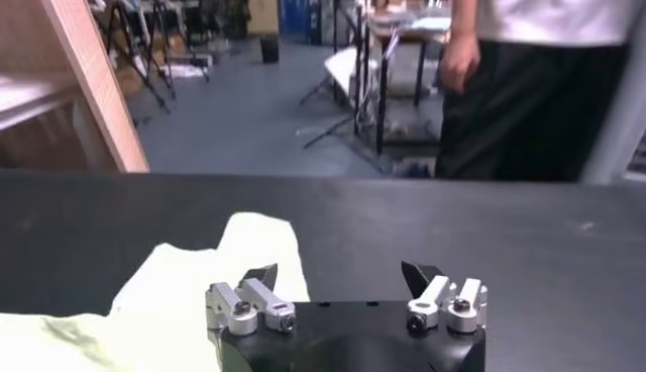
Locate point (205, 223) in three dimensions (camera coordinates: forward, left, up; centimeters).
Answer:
(35.1, 12.6, -3.4)

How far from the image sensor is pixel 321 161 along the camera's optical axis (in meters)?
2.194

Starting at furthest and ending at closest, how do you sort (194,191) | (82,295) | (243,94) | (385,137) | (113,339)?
(243,94) → (385,137) → (194,191) → (82,295) → (113,339)

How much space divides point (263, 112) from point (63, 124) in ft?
6.910

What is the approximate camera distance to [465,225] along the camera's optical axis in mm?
339

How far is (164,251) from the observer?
0.310m

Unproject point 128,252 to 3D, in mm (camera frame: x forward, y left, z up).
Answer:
(318, 189, -58)

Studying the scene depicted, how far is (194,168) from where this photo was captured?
217.2cm

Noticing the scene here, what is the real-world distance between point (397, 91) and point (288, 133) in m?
1.385

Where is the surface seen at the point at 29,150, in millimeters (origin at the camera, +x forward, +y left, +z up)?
(1164, 1043, 147)

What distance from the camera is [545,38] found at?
2.401 feet

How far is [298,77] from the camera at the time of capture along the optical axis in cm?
411.2

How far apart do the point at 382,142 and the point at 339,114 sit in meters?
0.871

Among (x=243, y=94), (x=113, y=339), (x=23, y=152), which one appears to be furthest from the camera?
(x=243, y=94)

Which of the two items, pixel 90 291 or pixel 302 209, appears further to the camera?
pixel 302 209

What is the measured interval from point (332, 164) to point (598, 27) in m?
1.536

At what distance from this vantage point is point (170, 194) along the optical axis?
0.400 metres

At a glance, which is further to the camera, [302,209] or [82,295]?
[302,209]

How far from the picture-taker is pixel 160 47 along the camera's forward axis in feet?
14.010

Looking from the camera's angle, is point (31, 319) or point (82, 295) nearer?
point (31, 319)

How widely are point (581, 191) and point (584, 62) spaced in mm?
554

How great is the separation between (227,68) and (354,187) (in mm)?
4749

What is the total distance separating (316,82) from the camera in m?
3.905
